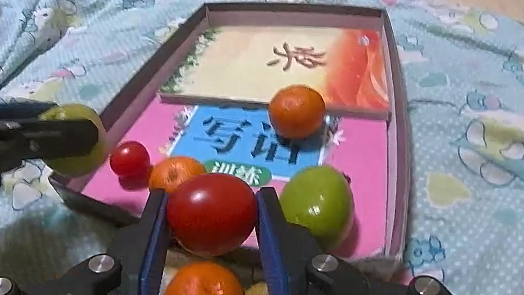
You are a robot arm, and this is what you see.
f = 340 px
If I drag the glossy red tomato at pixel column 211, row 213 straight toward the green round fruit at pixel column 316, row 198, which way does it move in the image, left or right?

Right.

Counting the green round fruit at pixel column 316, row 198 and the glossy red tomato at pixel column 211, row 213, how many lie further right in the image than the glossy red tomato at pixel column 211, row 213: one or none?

One.

